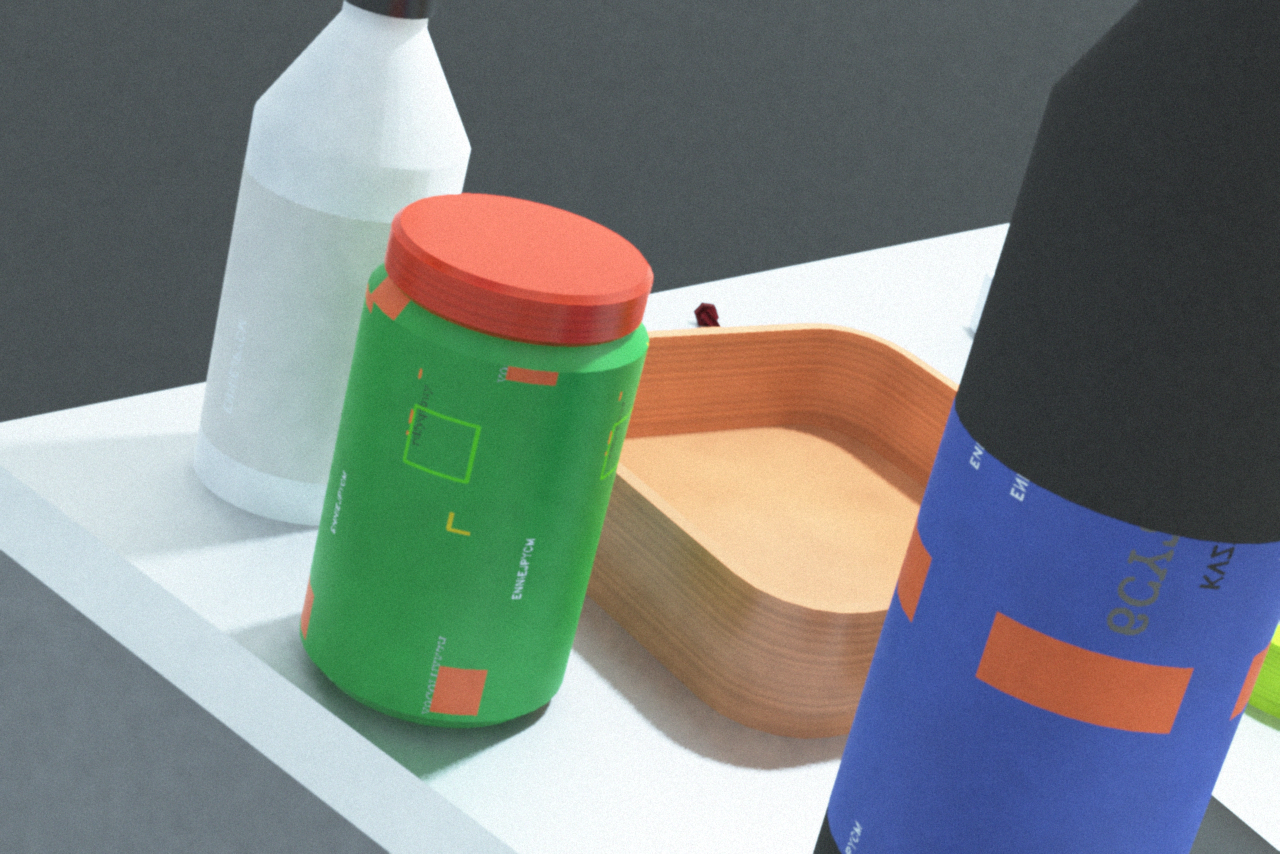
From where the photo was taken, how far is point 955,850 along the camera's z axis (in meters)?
0.565

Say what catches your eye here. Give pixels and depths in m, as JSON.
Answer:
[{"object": "bolt", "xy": [707, 315], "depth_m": 1.000}]

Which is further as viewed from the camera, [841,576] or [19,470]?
[841,576]

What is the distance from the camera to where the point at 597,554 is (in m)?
0.764

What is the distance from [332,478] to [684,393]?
238mm

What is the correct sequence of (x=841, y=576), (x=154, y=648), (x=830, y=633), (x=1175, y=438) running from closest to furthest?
1. (x=154, y=648)
2. (x=1175, y=438)
3. (x=830, y=633)
4. (x=841, y=576)

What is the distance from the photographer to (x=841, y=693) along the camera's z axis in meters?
0.718

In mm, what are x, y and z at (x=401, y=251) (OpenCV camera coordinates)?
(-63, -46, 638)

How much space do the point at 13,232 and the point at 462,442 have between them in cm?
217.3

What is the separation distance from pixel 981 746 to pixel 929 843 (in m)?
0.030

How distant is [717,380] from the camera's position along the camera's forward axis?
2.928 ft

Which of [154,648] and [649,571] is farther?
[649,571]

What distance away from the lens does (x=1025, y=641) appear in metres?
0.543

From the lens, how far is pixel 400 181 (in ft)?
2.378

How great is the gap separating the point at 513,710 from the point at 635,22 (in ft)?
11.692

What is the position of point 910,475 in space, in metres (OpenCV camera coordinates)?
(0.102, 0.018, 0.907)

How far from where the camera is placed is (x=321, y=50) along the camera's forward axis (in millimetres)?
729

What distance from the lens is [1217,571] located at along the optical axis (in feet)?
1.741
